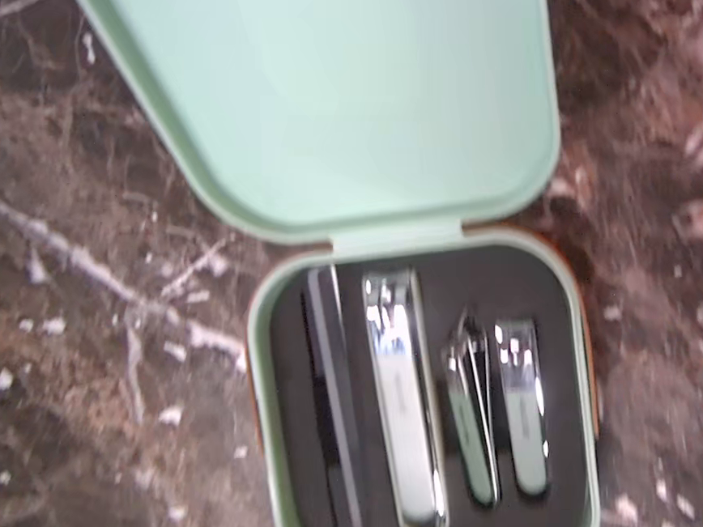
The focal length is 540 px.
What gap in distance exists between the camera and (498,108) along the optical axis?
14.7 cm

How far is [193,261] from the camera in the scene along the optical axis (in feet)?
0.712

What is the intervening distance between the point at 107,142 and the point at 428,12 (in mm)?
135

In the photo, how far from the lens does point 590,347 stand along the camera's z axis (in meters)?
0.164

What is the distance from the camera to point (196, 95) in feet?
0.564

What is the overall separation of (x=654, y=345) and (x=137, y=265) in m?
0.183

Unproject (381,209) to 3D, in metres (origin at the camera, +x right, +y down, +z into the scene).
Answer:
(0.010, -0.015, 0.170)

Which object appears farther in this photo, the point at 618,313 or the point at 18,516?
the point at 18,516

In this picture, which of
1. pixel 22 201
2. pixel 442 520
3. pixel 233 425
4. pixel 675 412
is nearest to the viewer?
pixel 675 412

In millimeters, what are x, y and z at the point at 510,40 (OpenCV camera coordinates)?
(42, -55, 138)

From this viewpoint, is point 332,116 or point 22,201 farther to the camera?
point 22,201

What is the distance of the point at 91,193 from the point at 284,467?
11.5 centimetres

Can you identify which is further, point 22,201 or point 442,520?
point 22,201

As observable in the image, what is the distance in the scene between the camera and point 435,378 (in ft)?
0.576

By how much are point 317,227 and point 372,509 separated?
8.7cm

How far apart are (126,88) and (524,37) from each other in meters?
0.145

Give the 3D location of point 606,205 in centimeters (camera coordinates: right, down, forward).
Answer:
(8.0, -1.7, 15.9)

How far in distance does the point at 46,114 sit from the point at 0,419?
10.9 centimetres

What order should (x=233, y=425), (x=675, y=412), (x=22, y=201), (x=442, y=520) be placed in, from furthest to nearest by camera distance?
(x=22, y=201), (x=233, y=425), (x=442, y=520), (x=675, y=412)

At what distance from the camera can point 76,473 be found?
0.245m

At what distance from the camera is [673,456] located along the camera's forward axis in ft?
0.518

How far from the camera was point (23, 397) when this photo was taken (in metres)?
0.250

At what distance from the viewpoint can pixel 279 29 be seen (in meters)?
0.150
